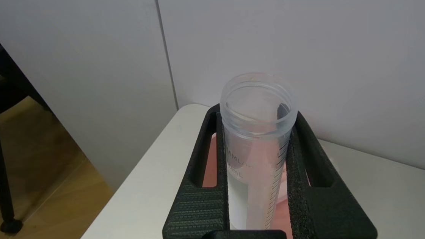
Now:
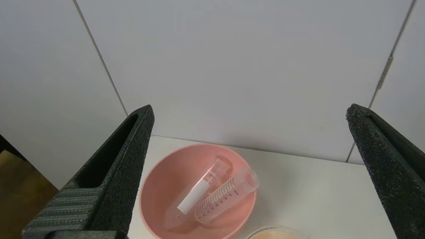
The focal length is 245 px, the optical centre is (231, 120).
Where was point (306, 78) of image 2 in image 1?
[424, 58]
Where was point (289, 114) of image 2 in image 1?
[377, 102]
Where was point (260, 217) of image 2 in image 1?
hidden
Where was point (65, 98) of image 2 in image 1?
[103, 45]
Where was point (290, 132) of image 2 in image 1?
[368, 125]
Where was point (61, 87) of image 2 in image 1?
[100, 30]
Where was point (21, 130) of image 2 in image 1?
[49, 76]
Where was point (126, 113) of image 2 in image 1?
[170, 72]
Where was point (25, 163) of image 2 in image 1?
[46, 113]
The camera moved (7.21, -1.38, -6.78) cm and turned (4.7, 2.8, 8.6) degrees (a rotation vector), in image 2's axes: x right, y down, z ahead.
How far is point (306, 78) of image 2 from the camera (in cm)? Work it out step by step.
Match in image 1: (424, 58)
Lens distortion: small
Without the rotation = (424, 58) rotated by (-4.7, -2.8, -8.6) degrees = (392, 55)
Parallax in x = 392 - 306 = 86 px
Pixels from centre = 392 - 231 = 161 px
Depth = (focal length · move right - pixels from centre · move ahead) / parallax = (245 · 7.21 - 161 · (-6.78)) / 86 = (1766.45 - (-1091.58)) / 86 = 2858.03 / 86 = 33.2 cm
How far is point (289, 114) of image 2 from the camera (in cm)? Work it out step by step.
Match in image 1: (377, 102)
Lens distortion: small
Without the rotation = (377, 102) rotated by (-4.7, -2.8, -8.6) degrees = (358, 102)
Parallax in x = 358 - 289 = 69 px
Pixels from centre = 358 - 231 = 127 px
Depth = (focal length · move right - pixels from centre · move ahead) / parallax = (245 · 7.21 - 127 · (-6.78)) / 69 = (1766.45 - (-861.06)) / 69 = 2627.51 / 69 = 38.1 cm
